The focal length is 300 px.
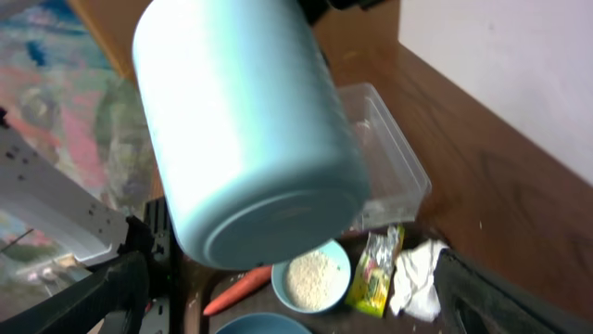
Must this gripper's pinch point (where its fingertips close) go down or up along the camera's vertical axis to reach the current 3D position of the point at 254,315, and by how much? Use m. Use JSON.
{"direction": "down", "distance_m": 0.178}

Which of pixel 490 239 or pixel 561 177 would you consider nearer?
pixel 490 239

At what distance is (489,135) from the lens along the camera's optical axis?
629mm

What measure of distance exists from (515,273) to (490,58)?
1.454 feet

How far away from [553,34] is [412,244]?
41.9 cm

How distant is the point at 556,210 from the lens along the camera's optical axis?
493 millimetres

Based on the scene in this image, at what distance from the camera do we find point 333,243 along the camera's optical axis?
0.483 meters

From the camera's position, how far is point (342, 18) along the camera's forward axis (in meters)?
0.883

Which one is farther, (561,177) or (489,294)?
(561,177)

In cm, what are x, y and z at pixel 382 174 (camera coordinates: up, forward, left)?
(-1.9, 60.7, -17.9)

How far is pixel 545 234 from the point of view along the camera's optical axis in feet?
1.543

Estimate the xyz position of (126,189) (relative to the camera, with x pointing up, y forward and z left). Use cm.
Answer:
(-8.8, 108.0, 60.3)

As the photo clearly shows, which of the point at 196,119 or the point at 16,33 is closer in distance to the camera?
the point at 196,119

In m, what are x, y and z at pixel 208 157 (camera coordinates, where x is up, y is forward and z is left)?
(0.002, 0.081, 0.023)

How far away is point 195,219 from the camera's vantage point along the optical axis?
0.081m

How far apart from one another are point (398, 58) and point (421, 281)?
68.5 centimetres

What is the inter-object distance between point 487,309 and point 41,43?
0.974 m

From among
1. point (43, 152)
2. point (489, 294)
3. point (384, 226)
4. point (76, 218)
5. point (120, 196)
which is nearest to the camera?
point (489, 294)

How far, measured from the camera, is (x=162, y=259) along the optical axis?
1.794 feet

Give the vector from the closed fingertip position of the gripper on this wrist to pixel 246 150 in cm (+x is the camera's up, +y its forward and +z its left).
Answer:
(3.9, -1.7, 1.2)

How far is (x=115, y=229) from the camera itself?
0.423 m

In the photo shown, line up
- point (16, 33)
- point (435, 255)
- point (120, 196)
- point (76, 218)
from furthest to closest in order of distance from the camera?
point (120, 196)
point (16, 33)
point (435, 255)
point (76, 218)

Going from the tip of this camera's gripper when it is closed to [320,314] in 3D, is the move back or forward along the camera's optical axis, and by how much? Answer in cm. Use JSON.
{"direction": "forward", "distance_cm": 35.5}

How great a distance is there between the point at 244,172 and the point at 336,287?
17.21 inches

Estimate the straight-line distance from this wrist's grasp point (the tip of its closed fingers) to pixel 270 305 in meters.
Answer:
0.424

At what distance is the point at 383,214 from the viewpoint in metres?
0.496

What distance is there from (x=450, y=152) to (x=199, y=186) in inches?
25.25
